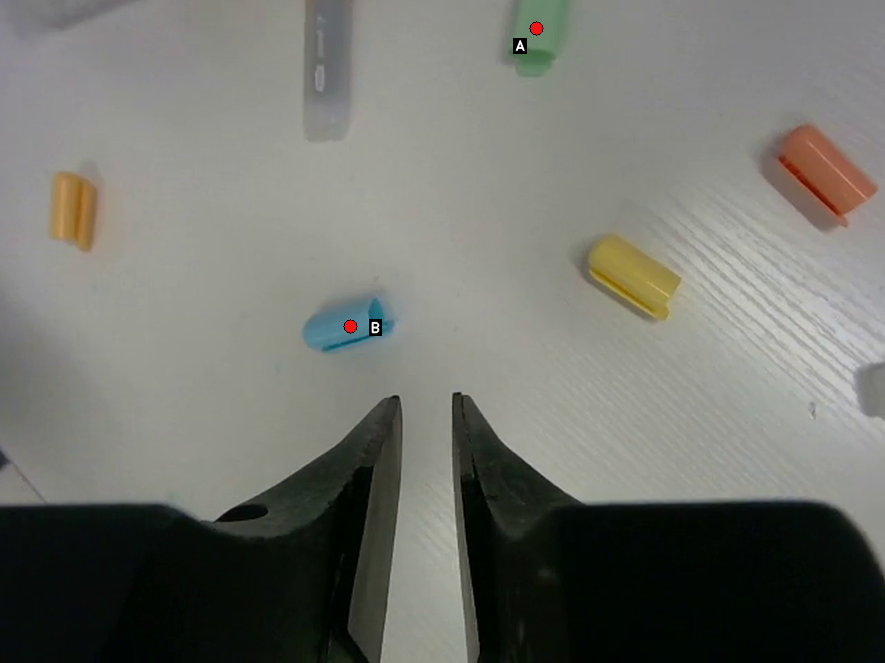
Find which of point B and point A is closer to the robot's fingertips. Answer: point B
